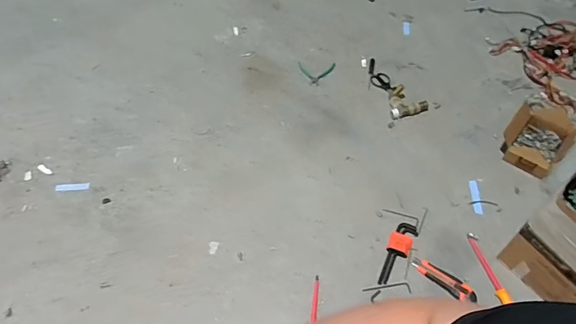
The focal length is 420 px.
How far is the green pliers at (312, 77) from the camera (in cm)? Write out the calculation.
Edge pixels: (297, 63), (335, 64)
Real size across the view ≈ 12.7 cm
Apparent size = √((335 - 297)² + (64 - 63)²) = 38 px
Depth = focal length · real size / apparent size = 420 · 12.7 / 38 = 140.4 cm
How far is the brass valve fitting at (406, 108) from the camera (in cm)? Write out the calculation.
Edge pixels: (389, 102), (428, 102)
Real size across the view ≈ 12.1 cm
Apparent size = 428 - 389 = 39 px
Depth = focal length · real size / apparent size = 420 · 12.1 / 39 = 130.3 cm
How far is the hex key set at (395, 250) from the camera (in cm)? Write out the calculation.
Edge pixels: (408, 223), (380, 284)
Real size across the view ≈ 16.7 cm
Apparent size = √((408 - 380)² + (284 - 223)²) = 67 px
Depth = focal length · real size / apparent size = 420 · 16.7 / 67 = 104.7 cm
